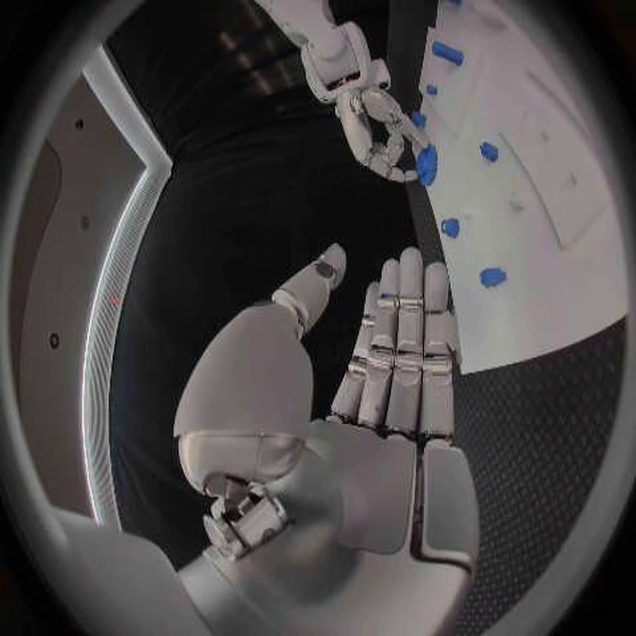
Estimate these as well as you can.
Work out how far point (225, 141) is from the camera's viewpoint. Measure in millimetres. around 1041 mm
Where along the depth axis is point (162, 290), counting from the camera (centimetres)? around 72.8 cm
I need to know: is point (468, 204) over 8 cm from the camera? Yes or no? yes
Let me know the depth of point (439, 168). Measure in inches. around 9.3 in
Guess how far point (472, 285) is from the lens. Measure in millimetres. around 189 mm
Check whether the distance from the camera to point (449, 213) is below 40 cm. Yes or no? yes
